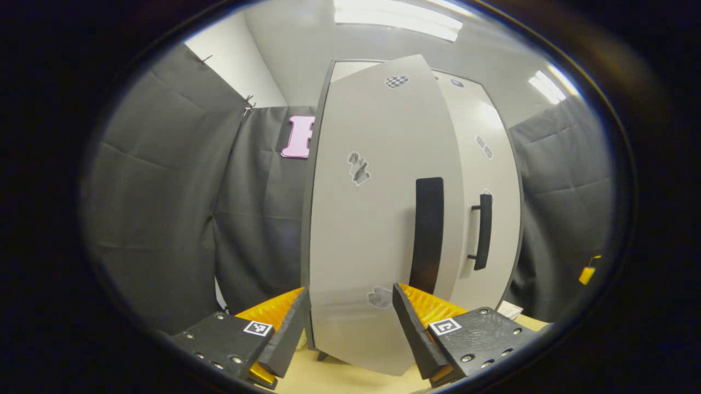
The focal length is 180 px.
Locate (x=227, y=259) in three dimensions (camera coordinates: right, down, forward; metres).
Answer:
(-0.534, 0.294, 0.584)

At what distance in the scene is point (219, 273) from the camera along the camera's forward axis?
51.9 centimetres

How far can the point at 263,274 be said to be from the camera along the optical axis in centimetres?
64.2

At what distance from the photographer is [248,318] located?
2.71 inches

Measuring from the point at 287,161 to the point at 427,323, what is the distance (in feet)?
2.538

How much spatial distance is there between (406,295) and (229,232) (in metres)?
0.755

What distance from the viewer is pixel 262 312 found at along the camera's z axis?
80 millimetres

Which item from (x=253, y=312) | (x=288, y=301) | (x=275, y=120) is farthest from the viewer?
(x=275, y=120)

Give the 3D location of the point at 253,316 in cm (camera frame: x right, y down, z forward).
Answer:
(-6.0, 8.2, 7.3)

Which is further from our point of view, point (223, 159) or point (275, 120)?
point (275, 120)

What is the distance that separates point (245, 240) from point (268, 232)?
11.6 cm

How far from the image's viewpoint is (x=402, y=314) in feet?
0.305

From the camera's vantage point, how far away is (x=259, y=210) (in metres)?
0.665

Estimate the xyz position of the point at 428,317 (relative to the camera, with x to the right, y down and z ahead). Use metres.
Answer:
(0.049, 0.083, 0.077)

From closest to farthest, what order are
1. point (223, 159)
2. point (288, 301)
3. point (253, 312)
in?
point (253, 312)
point (288, 301)
point (223, 159)

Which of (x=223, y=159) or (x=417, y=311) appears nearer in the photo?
(x=417, y=311)

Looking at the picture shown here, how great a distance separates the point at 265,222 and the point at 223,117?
0.616m

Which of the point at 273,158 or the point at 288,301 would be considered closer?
the point at 288,301

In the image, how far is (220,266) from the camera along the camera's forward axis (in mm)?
542

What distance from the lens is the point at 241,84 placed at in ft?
2.386

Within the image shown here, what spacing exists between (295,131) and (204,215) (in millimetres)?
597

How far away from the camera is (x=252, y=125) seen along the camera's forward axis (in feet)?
2.277

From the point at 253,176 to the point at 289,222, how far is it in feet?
0.918
